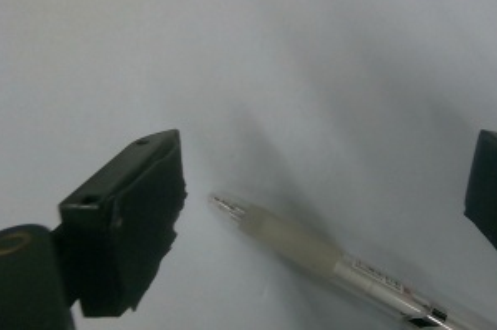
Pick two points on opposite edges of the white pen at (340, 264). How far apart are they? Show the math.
Physical size: about 1.1 cm
Opposite edges: (332, 280), (347, 254)
Apparent size = sqrt((347 - 332)^2 + (280 - 254)^2) = 30 px
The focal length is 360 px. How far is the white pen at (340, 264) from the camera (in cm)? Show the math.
Distance = focal length * physical size / apparent size = 360 * 1.1 / 30 = 13.2 cm
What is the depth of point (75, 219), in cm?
6.2
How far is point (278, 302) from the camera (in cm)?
14.0
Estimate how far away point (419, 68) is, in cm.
15.9
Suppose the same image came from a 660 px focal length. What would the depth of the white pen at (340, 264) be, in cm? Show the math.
Distance = focal length * physical size / apparent size = 660 * 1.1 / 30 = 24.2 cm
